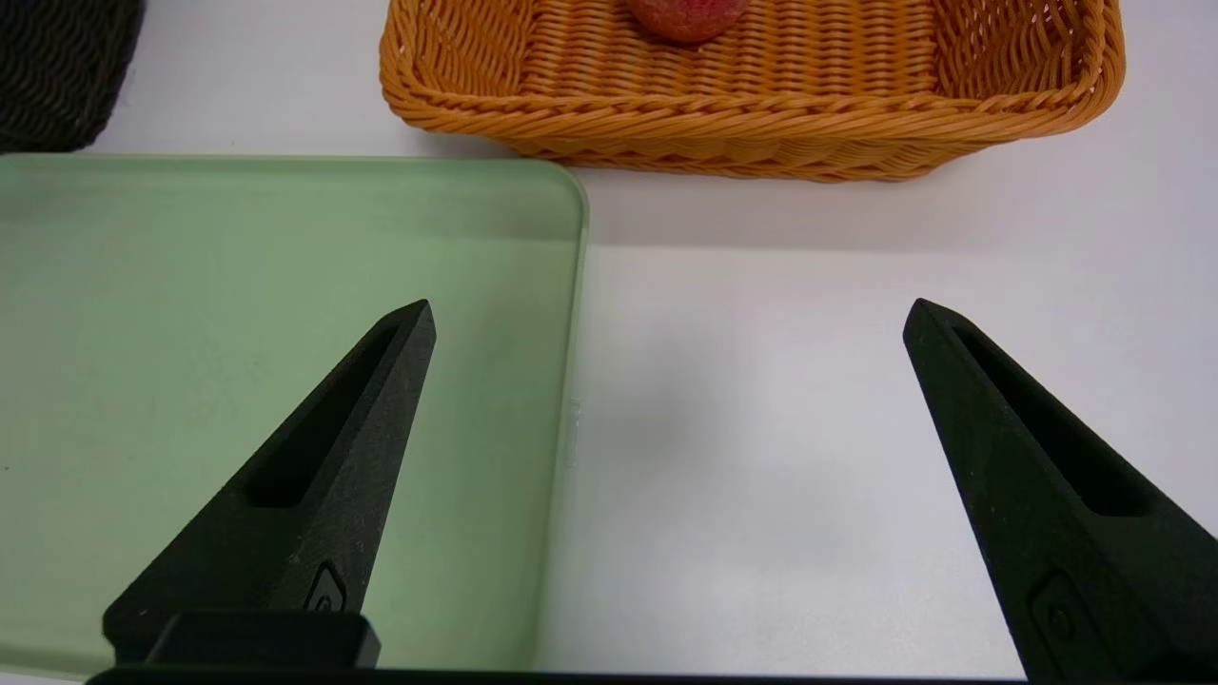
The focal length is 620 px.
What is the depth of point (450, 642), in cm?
27.0
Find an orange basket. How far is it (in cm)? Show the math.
Pixel: (708, 106)
Endpoints: (383, 90), (1118, 90)
Apparent span = 1118 - 383 = 735 px
True span ≈ 28.6 cm
Distance = focal length * true span / apparent span = 620 * 28.6 / 735 = 24.1 cm
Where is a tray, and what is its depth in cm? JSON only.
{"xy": [205, 272], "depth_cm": 34.2}
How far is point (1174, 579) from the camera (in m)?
0.064
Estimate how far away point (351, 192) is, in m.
0.350
